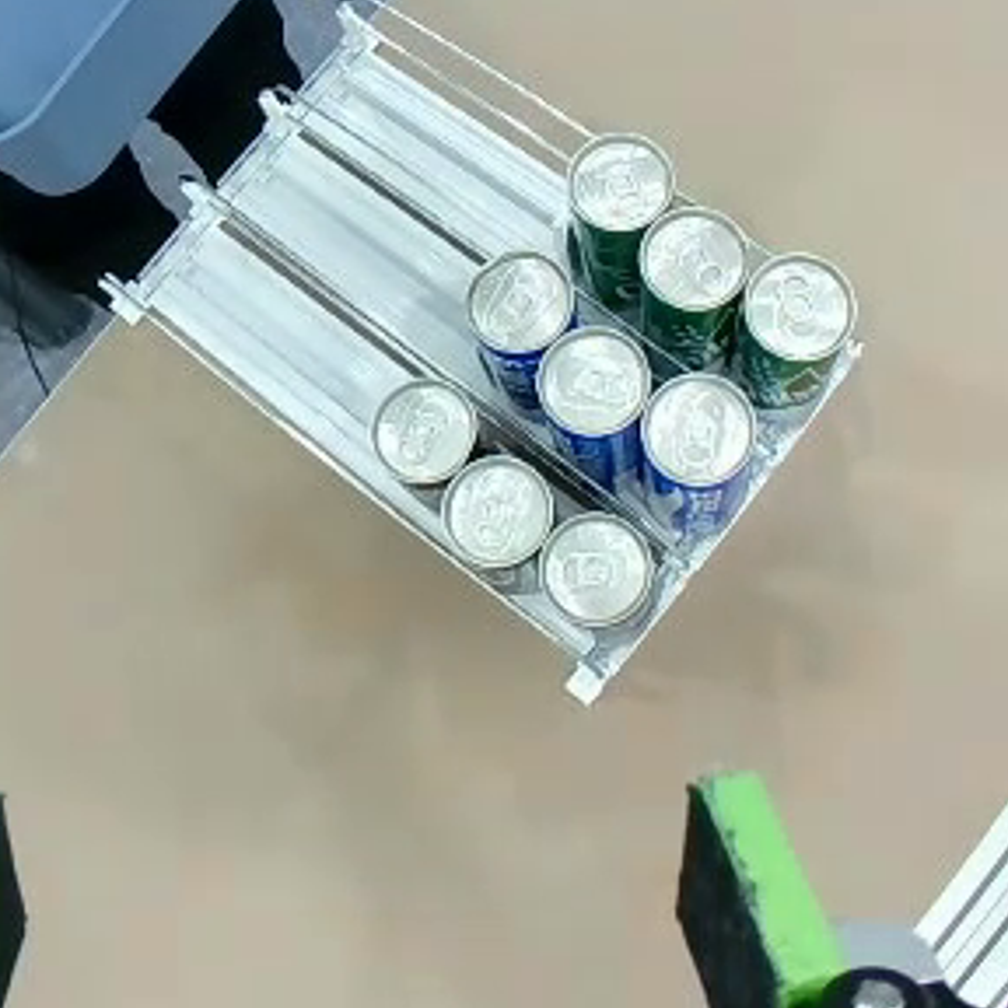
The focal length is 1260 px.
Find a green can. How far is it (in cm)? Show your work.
Pixel: (691, 250)
Edge pixels: (642, 288), (740, 288)
Apparent span = 740 - 642 = 98 px
Physical span ~ 4.6 cm
Depth = focal length * physical span / apparent span = 1260 * 4.6 / 98 = 59.1 cm
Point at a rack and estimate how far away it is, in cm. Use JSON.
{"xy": [313, 281], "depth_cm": 75.9}
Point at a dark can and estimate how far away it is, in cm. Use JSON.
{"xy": [523, 292], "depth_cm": 55.5}
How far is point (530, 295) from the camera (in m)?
0.553
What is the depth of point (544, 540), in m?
0.566
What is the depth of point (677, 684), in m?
0.654
